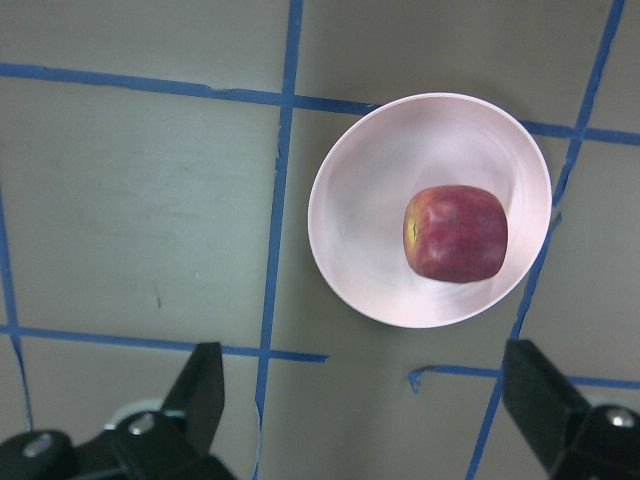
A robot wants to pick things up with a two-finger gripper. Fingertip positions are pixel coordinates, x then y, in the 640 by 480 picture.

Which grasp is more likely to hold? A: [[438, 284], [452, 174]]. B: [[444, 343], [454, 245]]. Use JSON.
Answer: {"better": "A", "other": "finger_hits_object"}

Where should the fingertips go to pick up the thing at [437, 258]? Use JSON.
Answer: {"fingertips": [[393, 231], [511, 232]]}

